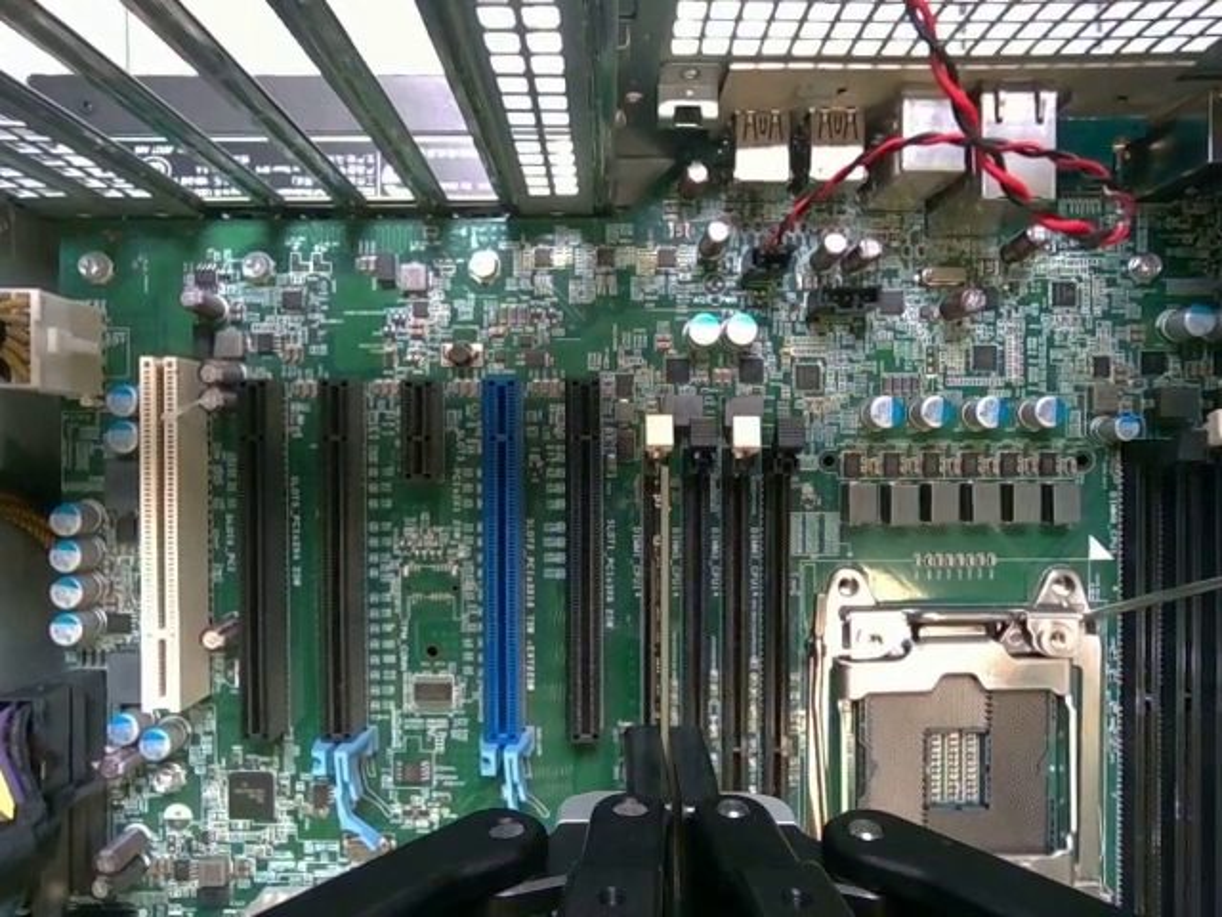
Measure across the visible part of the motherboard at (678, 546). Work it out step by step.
Real size: about 26.4 cm
Endpoints: (97, 557), (1118, 538)
Size in the image = sqrt((1118 - 97)^2 + (557 - 538)^2) = 1021 px
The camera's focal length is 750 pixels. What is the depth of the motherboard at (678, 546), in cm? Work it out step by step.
Depth = focal length * real size / size in the image = 750 * 26.4 / 1021 = 19.4 cm
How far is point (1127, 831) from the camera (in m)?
0.193
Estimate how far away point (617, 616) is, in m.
0.194
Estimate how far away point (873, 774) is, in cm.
19.2
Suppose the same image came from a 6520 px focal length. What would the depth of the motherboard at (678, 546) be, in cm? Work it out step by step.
Depth = focal length * real size / size in the image = 6520 * 26.4 / 1021 = 168.6 cm
